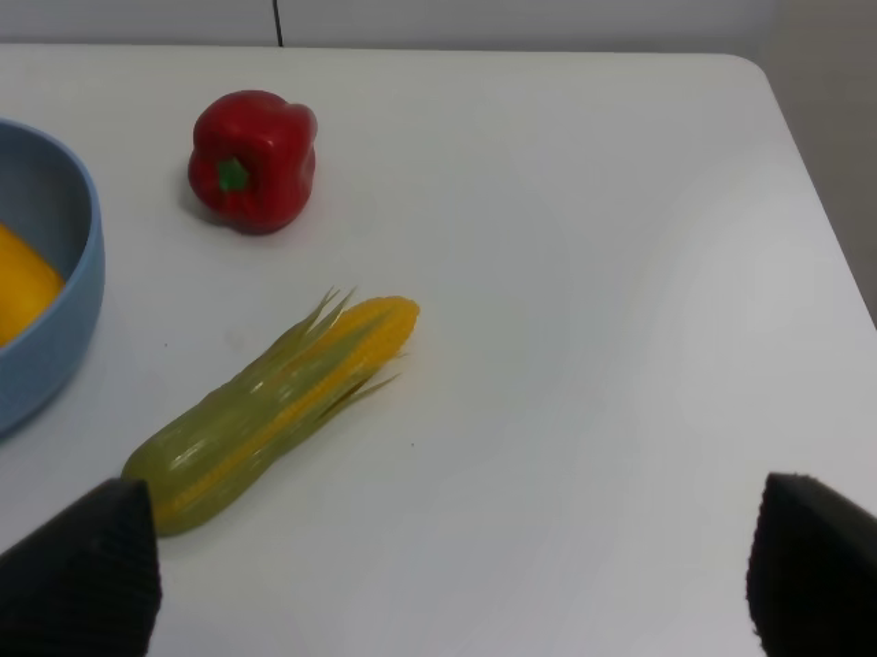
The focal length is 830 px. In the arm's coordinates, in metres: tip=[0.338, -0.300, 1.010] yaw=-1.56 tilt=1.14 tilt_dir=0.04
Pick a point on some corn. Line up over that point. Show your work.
Corn: pixel (266, 419)
Going straight down, the gripper lands: below the image
Error right in the image ~ -0.091 m
Error up in the image ~ 0.188 m
Image right, in the arm's axes = (cos(yaw), sin(yaw)) = (cos(-1.56), sin(-1.56)) = (0.011, -1.000)
Image up, in the arm's axes = (-sin(yaw), cos(yaw)) = (1.000, 0.011)
Move = error right * image right + error up * image up = -0.091 * (0.011, -1.000) + 0.188 * (1.000, 0.011) = (0.187, 0.093) m
New position = tip + move = (0.338, -0.300) + (0.187, 0.093) = (0.525, -0.207) m
Length of the move = sqrt(0.187**2 + 0.093**2) = 0.209 m
Lined up already (within 0.02 m)? 0.209 >= 0.02, so no
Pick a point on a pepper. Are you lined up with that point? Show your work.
Pepper: pixel (252, 159)
Going straight down, the gripper lands: below the image
Error right in the image ~ -0.113 m
Error up in the image ~ 0.356 m
Image right, in the arm's axes = (cos(yaw), sin(yaw)) = (cos(-1.56), sin(-1.56)) = (0.011, -1.000)
Image up, in the arm's axes = (-sin(yaw), cos(yaw)) = (1.000, 0.011)
Move = error right * image right + error up * image up = -0.113 * (0.011, -1.000) + 0.356 * (1.000, 0.011) = (0.355, 0.117) m
New position = tip + move = (0.338, -0.300) + (0.355, 0.117) = (0.693, -0.183) m
Length of the move = sqrt(0.355**2 + 0.117**2) = 0.374 m
Lined up (within 0.02 m)? 0.374 >= 0.02, so no
